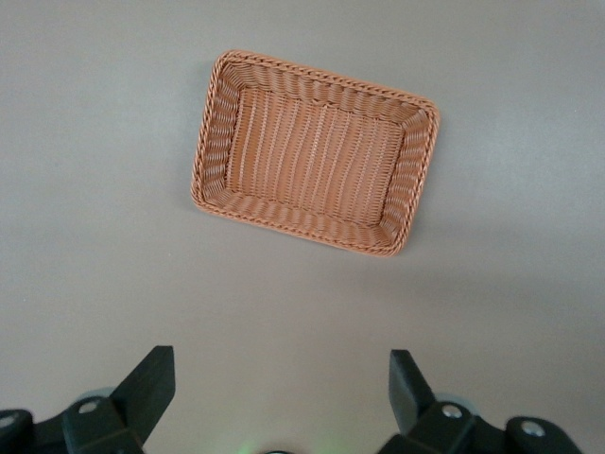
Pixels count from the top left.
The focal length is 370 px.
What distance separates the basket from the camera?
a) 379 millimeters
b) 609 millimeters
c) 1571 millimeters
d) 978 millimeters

b

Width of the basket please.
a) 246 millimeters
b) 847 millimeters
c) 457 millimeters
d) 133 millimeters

a

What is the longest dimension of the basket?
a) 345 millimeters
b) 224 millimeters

a

